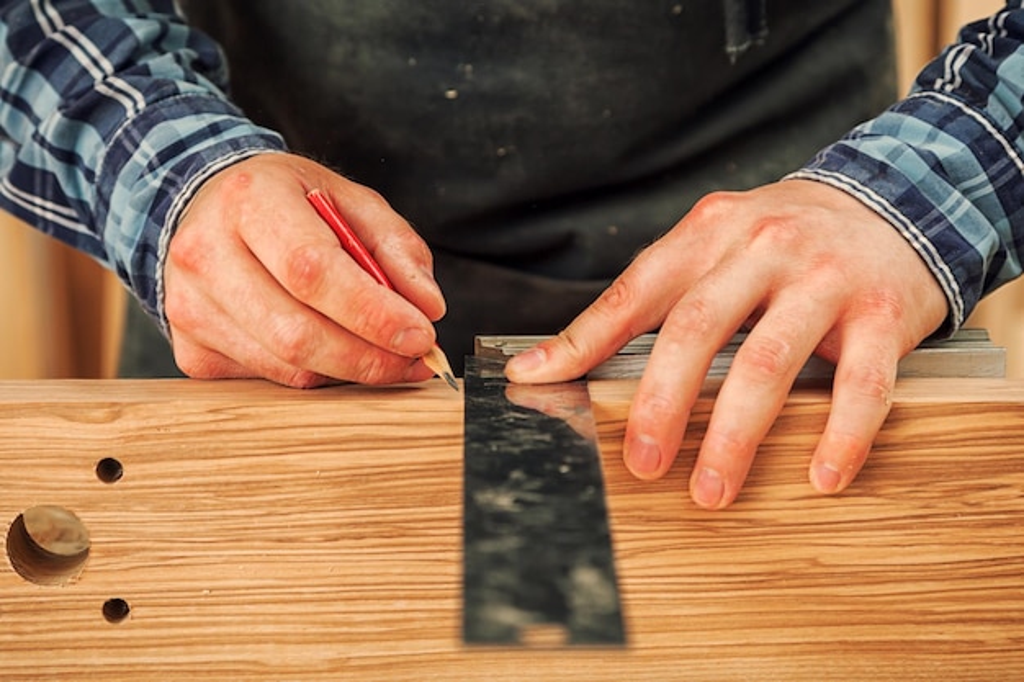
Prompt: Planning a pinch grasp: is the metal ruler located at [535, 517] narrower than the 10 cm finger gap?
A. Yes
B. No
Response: A.

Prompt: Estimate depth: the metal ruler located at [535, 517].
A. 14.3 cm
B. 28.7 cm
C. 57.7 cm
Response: C.

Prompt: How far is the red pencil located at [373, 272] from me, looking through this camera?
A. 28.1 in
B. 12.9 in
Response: A.

